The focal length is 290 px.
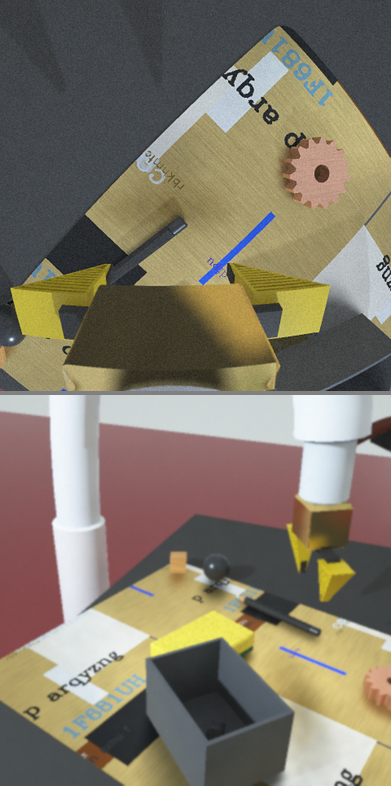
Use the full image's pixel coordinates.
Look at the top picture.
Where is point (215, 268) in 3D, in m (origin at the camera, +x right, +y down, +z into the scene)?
(0.017, 0.060, 0.236)

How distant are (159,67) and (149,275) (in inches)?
6.54

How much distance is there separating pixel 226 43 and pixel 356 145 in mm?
142

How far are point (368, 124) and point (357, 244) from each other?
11.0cm

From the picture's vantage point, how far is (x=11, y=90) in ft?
0.650

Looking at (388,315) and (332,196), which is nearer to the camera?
(332,196)

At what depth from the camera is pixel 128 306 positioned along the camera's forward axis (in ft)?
0.272

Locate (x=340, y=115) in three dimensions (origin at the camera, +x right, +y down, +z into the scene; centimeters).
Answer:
(12.6, -6.9, 22.7)

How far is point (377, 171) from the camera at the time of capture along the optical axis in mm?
238

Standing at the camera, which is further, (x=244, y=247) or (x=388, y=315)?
(x=388, y=315)

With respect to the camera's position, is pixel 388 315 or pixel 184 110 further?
pixel 388 315

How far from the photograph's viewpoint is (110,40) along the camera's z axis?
20.1 centimetres

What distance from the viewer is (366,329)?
235 millimetres

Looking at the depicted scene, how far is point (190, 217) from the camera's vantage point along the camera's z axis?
0.227m

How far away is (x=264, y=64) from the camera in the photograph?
0.705 feet

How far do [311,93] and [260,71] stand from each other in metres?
0.047

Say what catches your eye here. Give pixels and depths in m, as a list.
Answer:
- gear (306, 173): 0.216 m
- bin (340, 360): 0.213 m
- ball (4, 326): 0.191 m
- pencil (149, 247): 0.218 m

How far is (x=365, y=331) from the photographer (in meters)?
0.234
